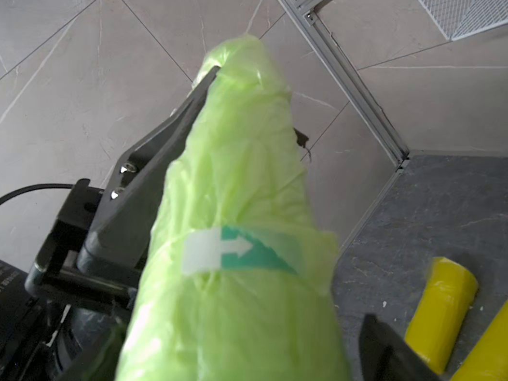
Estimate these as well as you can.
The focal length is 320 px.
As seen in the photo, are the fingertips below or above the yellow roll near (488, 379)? Above.
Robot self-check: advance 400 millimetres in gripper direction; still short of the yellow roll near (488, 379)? No.
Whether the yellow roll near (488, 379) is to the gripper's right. Yes.
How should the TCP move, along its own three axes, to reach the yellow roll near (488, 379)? 254 millimetres to the right, then 273 millimetres down, then 148 millimetres forward.
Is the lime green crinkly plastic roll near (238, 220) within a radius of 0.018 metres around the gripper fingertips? No.
